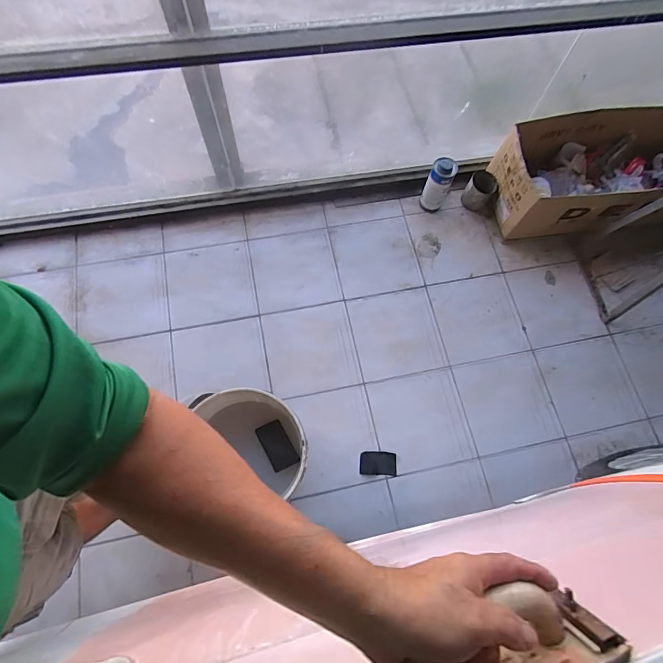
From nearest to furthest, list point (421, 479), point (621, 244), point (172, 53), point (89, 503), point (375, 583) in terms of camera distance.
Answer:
point (375, 583)
point (89, 503)
point (172, 53)
point (421, 479)
point (621, 244)

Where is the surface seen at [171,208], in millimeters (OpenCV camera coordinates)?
(-611, -467, 1536)

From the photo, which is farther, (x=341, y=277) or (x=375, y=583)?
(x=341, y=277)

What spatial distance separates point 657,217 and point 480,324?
801 millimetres

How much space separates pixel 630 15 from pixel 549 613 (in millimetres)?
1461

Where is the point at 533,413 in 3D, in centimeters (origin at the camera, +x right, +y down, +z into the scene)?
(66.4, 26.9, 132.6)

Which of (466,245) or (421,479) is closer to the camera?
(421,479)

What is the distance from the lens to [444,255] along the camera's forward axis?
1.513 meters

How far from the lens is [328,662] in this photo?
1.186 ft

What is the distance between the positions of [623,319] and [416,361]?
0.780 metres

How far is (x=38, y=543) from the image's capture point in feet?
1.793

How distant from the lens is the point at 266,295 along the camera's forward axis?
147.6cm

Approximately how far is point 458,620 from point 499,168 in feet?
5.039

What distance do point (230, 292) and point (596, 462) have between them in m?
1.360

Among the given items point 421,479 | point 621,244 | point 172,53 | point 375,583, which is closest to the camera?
point 375,583

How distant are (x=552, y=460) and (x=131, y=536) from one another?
1.313 meters

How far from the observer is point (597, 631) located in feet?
1.084

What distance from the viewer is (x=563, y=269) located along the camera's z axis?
5.024ft

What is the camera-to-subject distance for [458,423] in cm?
131.1

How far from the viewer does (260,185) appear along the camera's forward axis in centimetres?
157.3

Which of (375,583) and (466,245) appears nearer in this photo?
(375,583)

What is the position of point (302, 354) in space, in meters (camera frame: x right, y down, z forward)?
(-0.099, 0.079, 1.376)

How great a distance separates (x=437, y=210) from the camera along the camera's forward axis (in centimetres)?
158.4
